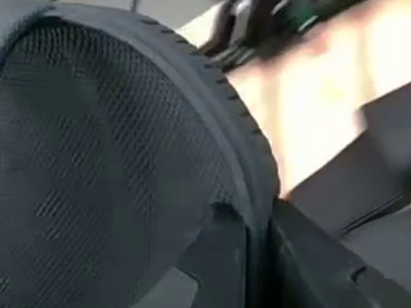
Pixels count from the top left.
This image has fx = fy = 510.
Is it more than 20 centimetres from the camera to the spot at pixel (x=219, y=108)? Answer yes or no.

No

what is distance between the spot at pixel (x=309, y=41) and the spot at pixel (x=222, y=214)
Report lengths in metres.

I get 0.651 metres.

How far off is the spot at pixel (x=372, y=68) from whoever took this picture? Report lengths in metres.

It's 0.608 metres away.

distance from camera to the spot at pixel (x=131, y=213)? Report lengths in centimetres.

Around 12.5 centimetres.

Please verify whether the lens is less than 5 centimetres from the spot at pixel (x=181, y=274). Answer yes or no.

No

